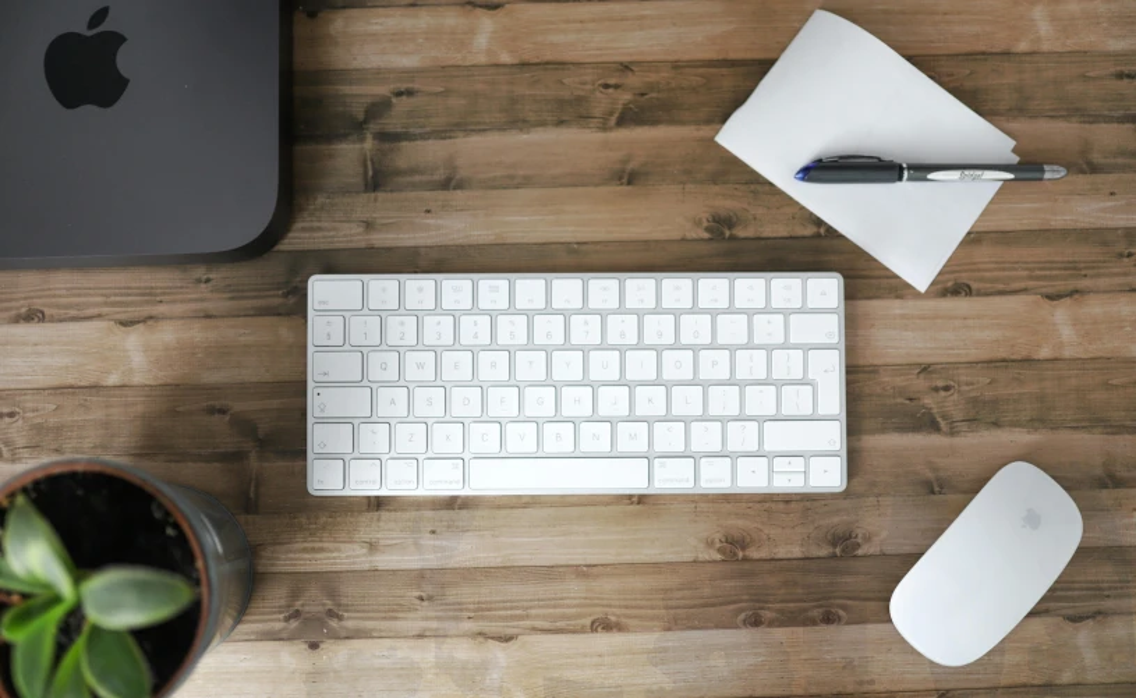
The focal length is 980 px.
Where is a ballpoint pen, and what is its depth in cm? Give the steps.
Position in the image: (915, 172)
Edges: (797, 172), (1065, 172)
Apparent span = 1065 − 797 = 268 px
Real span ≈ 14.1 cm
Depth = focal length × real span ÷ apparent span = 980 × 14.1 ÷ 268 = 51.6 cm
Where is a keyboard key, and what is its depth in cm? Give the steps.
Position in the image: (558, 474)
Edges: (470, 474), (648, 474)
Apparent span = 648 − 470 = 178 px
Real span ≈ 9.2 cm
Depth = focal length × real span ÷ apparent span = 980 × 9.2 ÷ 178 = 50.7 cm
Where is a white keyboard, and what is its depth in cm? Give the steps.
Position in the image: (576, 386)
Edges: (308, 386), (843, 382)
Apparent span = √((843 − 308)² + (386 − 382)²) = 535 px
Real span ≈ 27.8 cm
Depth = focal length × real span ÷ apparent span = 980 × 27.8 ÷ 535 = 50.9 cm
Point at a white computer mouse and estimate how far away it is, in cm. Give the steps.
Position in the image: (988, 567)
Edges: (917, 649), (1060, 485)
Apparent span = √((1060 − 917)² + (649 − 485)²) = 218 px
Real span ≈ 11.3 cm
Depth = focal length × real span ÷ apparent span = 980 × 11.3 ÷ 218 = 50.8 cm
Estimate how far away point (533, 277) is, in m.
0.511
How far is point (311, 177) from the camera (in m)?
0.530
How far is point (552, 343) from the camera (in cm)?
51.0
